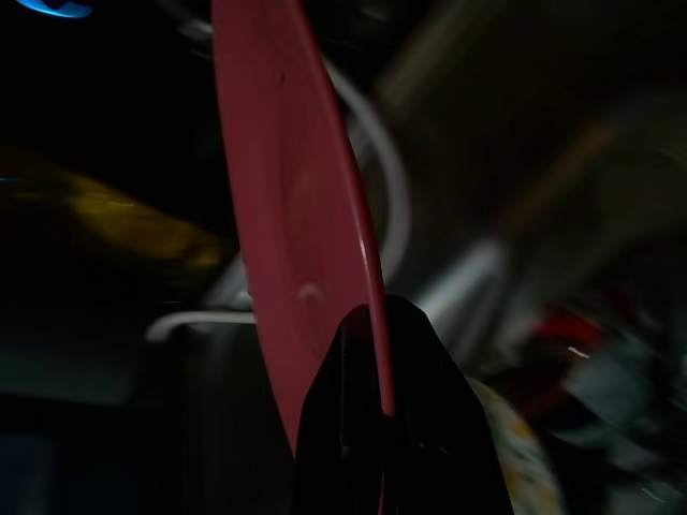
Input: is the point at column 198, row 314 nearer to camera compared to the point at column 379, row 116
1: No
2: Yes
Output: 1
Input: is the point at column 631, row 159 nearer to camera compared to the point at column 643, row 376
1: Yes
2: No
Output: 2
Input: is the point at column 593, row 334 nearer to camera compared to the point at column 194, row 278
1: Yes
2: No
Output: 1
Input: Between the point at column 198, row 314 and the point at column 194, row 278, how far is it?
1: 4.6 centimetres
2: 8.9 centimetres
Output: 1
